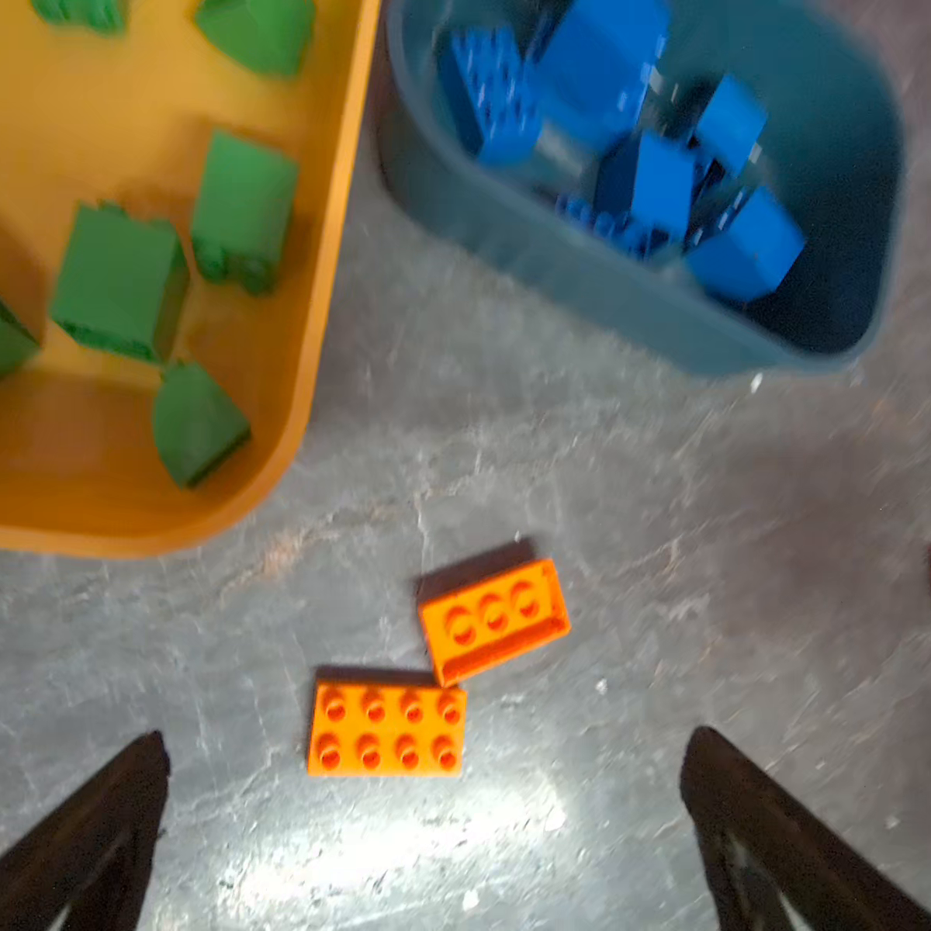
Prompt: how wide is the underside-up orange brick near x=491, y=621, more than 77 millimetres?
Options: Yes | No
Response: No

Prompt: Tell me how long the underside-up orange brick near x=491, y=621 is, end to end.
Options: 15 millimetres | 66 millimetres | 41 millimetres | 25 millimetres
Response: 66 millimetres

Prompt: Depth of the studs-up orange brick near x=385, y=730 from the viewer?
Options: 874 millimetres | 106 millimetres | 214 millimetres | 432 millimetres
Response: 214 millimetres

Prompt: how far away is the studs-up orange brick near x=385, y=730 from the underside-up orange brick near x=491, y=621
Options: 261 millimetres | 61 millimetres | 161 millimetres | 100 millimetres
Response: 61 millimetres

